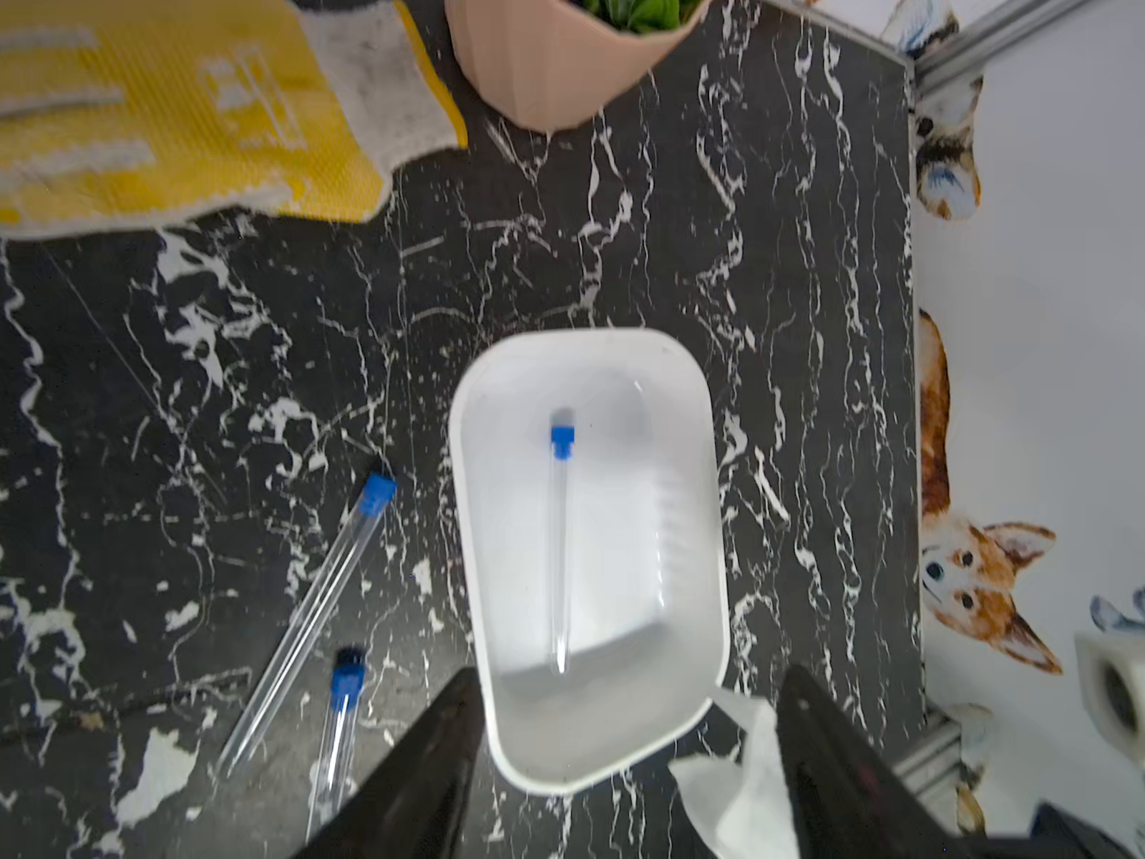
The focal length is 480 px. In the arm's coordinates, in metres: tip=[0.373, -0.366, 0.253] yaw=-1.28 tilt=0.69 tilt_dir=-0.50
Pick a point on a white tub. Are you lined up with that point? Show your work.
White tub: at (463, 521)
Spot straight below the gripper: (463, 526)
Gap right in the image ~ 0.000 m
Gap up in the image ~ 0.002 m
Image right, in the arm's axes = (cos(yaw), sin(yaw)) = (cos(-1.28), sin(-1.28)) = (0.287, -0.958)
Image up, in the arm's axes = (-sin(yaw), cos(yaw)) = (0.958, 0.287)
Move = gap right * image right + gap up * image up = 0.000 * (0.287, -0.958) + 0.002 * (0.958, 0.287) = (0.002, 0.001) m
Goal = tip + move = (0.373, -0.366) + (0.002, 0.001) = (0.375, -0.365) m
Length of the move = sqrt(0.002**2 + 0.001**2) = 0.002 m
Lined up (within 0.02 m)? 0.002 < 0.02, so yes
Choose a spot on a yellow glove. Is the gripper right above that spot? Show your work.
Yellow glove: at (170, 112)
Spot straight below the gripper: (463, 526)
Gap right in the image ~ -0.122 m
Gap up in the image ~ 0.187 m
Image right, in the arm's axes = (cos(yaw), sin(yaw)) = (cos(-1.28), sin(-1.28)) = (0.287, -0.958)
Image up, in the arm's axes = (-sin(yaw), cos(yaw)) = (0.958, 0.287)
Move = gap right * image right + gap up * image up = -0.122 * (0.287, -0.958) + 0.187 * (0.958, 0.287) = (0.144, 0.171) m
Goal = tip + move = (0.373, -0.366) + (0.144, 0.171) = (0.517, -0.195) m
Length of the move = sqrt(0.144**2 + 0.171**2) = 0.224 m
Lined up (within 0.02 m)? 0.224 >= 0.02, so no
